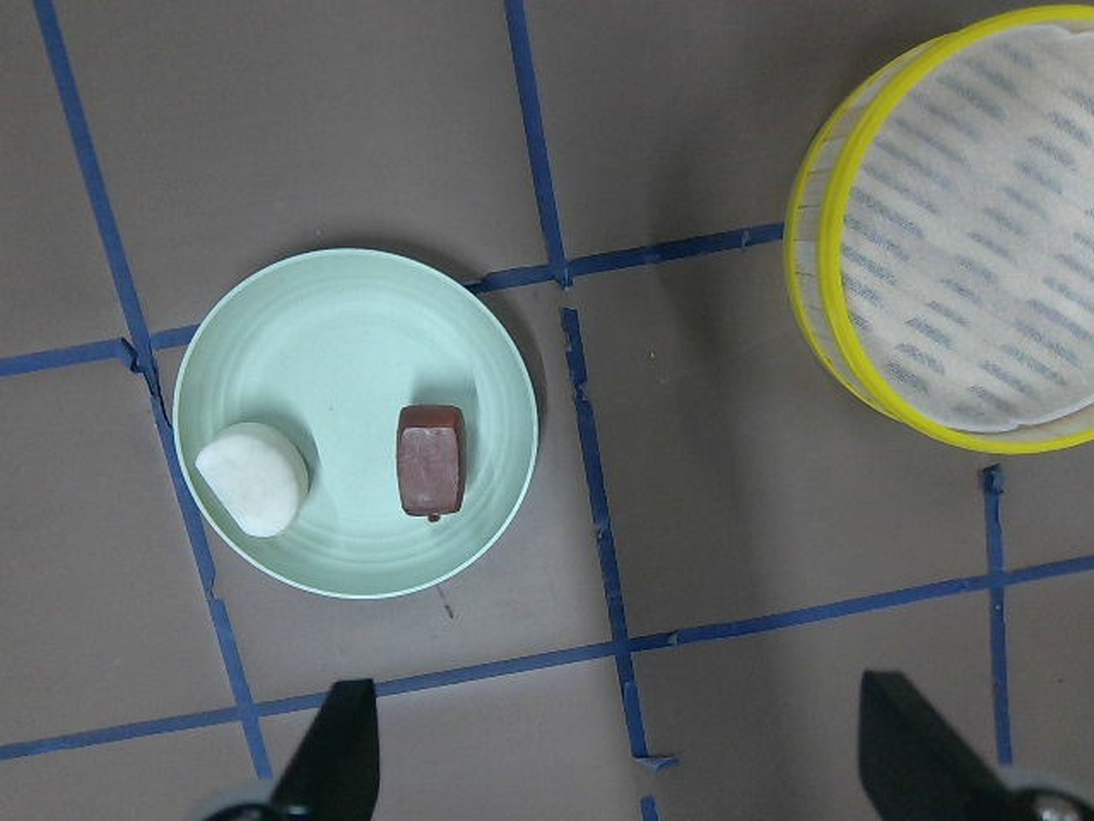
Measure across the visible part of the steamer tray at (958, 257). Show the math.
Physical span ≈ 19.1 cm
Edges: (939, 38), (939, 438)
Apparent span = 438 − 38 = 400 px
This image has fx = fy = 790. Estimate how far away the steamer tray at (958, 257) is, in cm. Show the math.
Distance from the camera = focal length × physical span ÷ apparent span = 790 × 19.1 ÷ 400 = 37.7 cm
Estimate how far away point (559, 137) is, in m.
0.43
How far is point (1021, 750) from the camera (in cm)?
52.5
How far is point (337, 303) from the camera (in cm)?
43.7
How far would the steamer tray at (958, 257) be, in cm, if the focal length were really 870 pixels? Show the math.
Distance from the camera = focal length × physical span ÷ apparent span = 870 × 19.1 ÷ 400 = 41.5 cm
